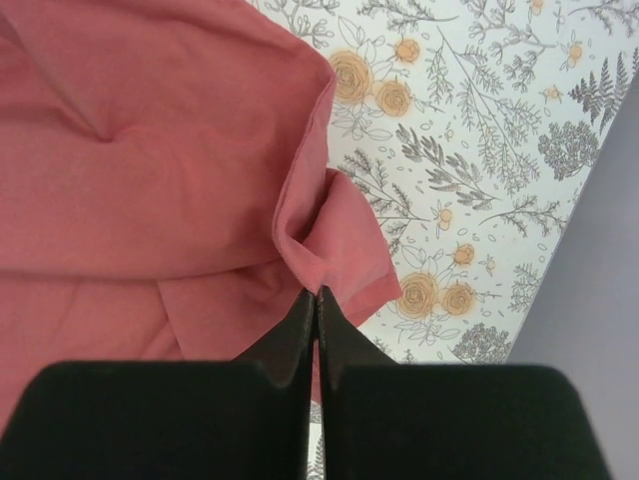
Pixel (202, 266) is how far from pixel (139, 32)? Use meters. ~0.142 m
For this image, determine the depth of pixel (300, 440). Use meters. Roughly 0.058 m.
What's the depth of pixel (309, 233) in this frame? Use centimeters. The depth is 19.9 cm.
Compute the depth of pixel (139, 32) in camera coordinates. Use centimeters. I'd estimate 22.3 cm.
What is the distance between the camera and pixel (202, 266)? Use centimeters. 25.3 cm or so.
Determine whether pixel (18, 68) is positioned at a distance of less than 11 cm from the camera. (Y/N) N
